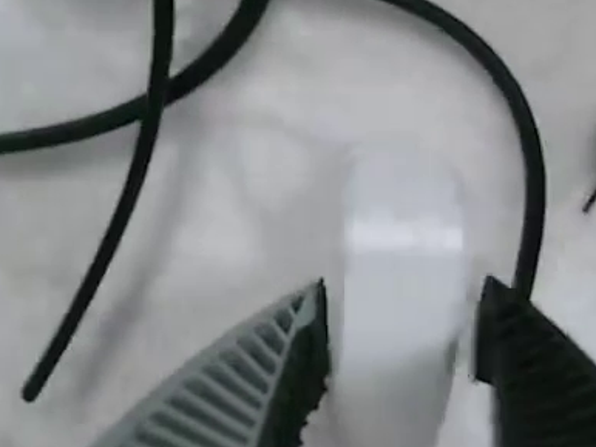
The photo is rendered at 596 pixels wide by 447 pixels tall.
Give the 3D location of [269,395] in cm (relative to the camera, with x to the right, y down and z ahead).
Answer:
(-0.4, 2.4, 10.0)

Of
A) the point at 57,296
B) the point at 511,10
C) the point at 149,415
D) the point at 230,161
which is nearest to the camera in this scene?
the point at 149,415

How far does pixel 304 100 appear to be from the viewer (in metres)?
0.131

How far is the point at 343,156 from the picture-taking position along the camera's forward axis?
13.4 cm

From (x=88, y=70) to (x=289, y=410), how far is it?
0.255 ft

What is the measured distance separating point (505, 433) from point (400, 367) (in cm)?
2.1

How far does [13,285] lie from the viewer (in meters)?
0.161

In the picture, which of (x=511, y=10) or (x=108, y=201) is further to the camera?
(x=108, y=201)

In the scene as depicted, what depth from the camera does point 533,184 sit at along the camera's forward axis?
124 mm

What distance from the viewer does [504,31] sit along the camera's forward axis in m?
0.119

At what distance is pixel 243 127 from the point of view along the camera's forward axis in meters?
0.136

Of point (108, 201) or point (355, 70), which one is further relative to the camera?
point (108, 201)

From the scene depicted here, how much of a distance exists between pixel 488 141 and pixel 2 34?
0.096m

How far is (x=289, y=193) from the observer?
139 mm

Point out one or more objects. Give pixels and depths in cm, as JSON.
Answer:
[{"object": "block", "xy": [396, 268], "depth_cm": 10.2}]

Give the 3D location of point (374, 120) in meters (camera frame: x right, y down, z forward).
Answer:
(0.014, -0.019, 0.130)

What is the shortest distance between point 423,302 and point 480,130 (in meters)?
0.040

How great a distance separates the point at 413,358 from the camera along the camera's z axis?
0.106 meters
